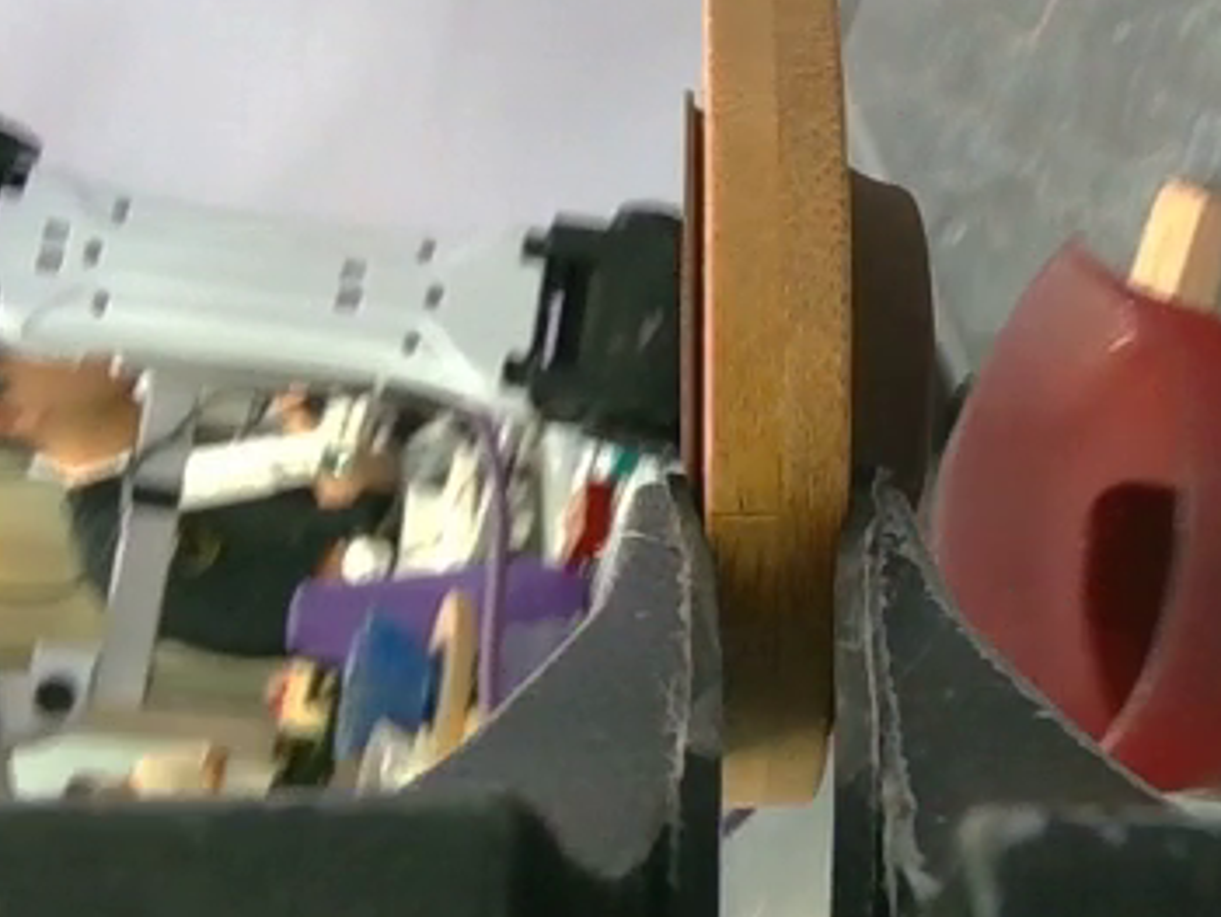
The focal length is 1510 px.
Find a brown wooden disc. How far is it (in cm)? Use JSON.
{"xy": [765, 186], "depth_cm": 12.6}
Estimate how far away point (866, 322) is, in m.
0.153
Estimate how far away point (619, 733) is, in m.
0.085
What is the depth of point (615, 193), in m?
0.895
